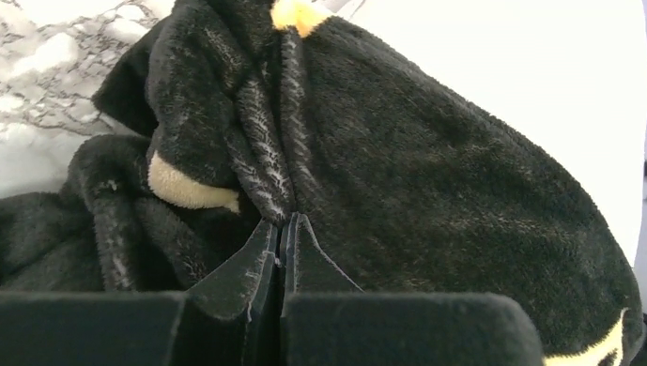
Hey, which is nearer the camera, the pillowcase located at (430, 158) or the surface at (46, 152)?
[A] the surface at (46, 152)
[B] the pillowcase located at (430, 158)

B

Hey, which is nearer the camera, the surface at (452, 360) or the surface at (422, 211)?
[A] the surface at (452, 360)
[B] the surface at (422, 211)

A

Hey, which is nearer the camera, the surface at (220, 202) or the surface at (51, 41)?
[A] the surface at (51, 41)
[B] the surface at (220, 202)

B

Hey, which is nearer the camera, the surface at (237, 291) or the surface at (214, 13)?
[A] the surface at (214, 13)
[B] the surface at (237, 291)

B

Estimate, in the real 3D scene, the distance from the surface at (214, 13) to the pillowcase located at (430, 158).
[A] 204mm
[B] 101mm
[C] 50mm

B

Give the 3D distance separating the surface at (237, 291) and the surface at (51, 41).
[A] 416mm
[B] 255mm

B

